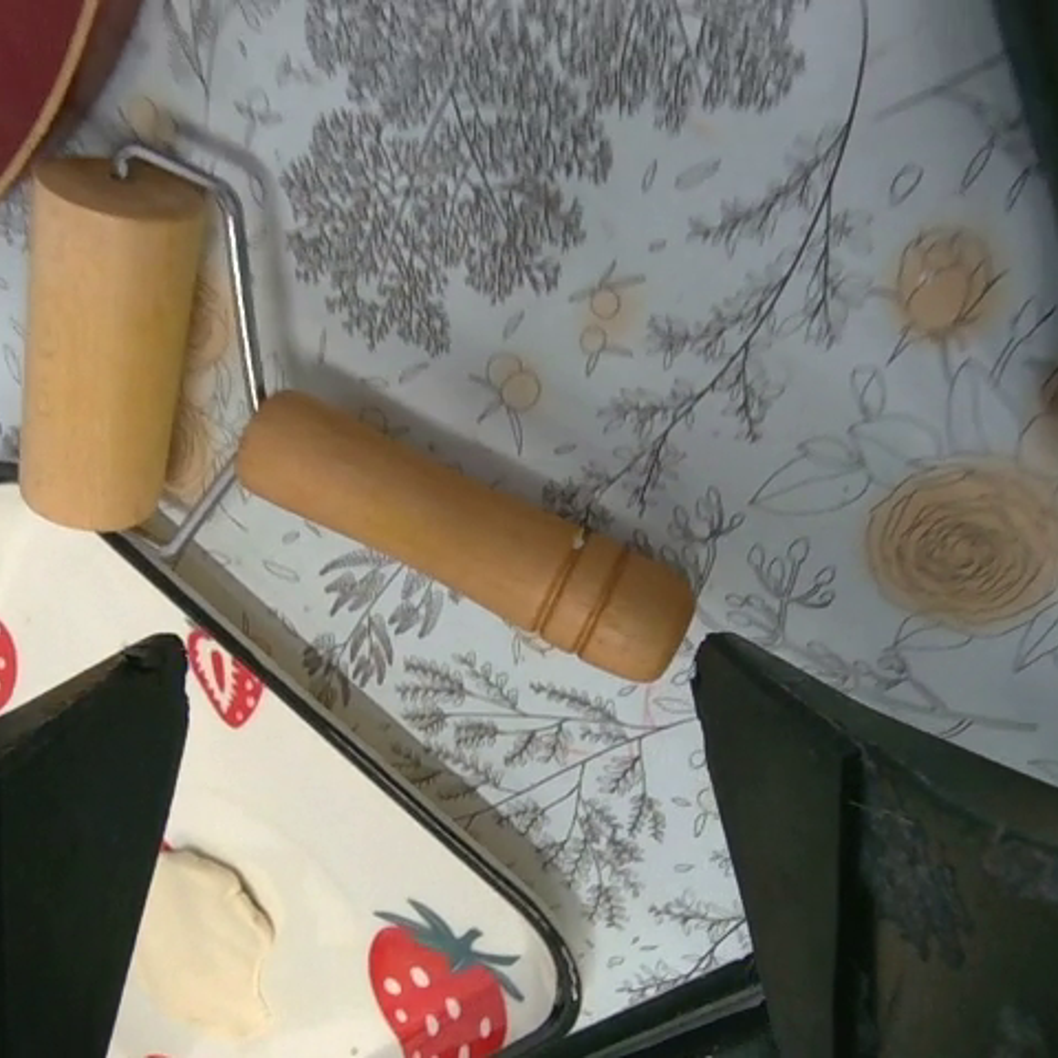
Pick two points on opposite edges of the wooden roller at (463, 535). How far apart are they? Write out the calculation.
True span ≈ 2.6 cm
Endpoints: (442, 582), (488, 484)
Span in pixels = √((488 − 442)² + (582 − 484)²) = 108 px
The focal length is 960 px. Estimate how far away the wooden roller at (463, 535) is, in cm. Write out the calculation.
Depth = focal length × true span ÷ span in pixels = 960 × 2.6 ÷ 108 = 23.1 cm
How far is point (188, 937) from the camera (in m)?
0.397
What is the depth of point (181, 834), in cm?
37.2
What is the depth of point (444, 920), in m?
0.325
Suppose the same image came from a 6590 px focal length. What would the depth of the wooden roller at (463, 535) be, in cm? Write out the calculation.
Depth = focal length × true span ÷ span in pixels = 6590 × 2.6 ÷ 108 = 158.6 cm
